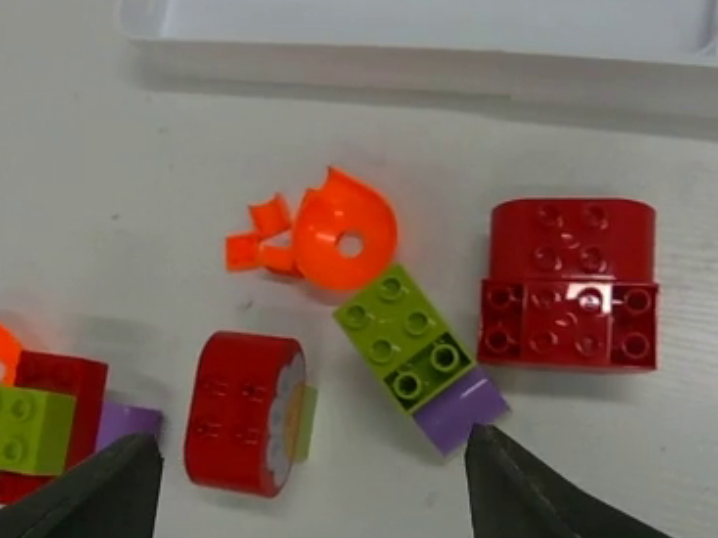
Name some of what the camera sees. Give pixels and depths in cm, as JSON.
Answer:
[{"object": "lime brick", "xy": [405, 337], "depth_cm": 27.5}, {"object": "red round brick", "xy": [245, 413], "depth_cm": 28.5}]

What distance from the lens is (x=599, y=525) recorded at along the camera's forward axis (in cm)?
9.2

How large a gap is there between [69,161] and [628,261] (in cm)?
27.8

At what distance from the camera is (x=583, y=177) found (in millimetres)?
334

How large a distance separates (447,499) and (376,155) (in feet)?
0.513

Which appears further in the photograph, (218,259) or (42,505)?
(218,259)

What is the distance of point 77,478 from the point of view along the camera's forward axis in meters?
0.114

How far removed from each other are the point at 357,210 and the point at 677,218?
0.132m

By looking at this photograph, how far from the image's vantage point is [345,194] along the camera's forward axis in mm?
340

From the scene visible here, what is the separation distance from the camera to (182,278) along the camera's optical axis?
368mm

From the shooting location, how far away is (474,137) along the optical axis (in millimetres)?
351

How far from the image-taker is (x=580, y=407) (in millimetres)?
310

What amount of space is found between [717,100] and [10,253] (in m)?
0.335

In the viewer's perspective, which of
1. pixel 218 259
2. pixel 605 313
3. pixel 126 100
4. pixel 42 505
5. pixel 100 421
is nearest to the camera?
pixel 42 505

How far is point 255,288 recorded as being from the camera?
358 millimetres

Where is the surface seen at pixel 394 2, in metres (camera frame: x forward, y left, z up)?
(0.374, -0.016, 0.123)

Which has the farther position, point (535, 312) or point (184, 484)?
point (184, 484)

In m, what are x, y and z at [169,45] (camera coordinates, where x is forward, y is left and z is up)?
(0.362, 0.087, 0.101)
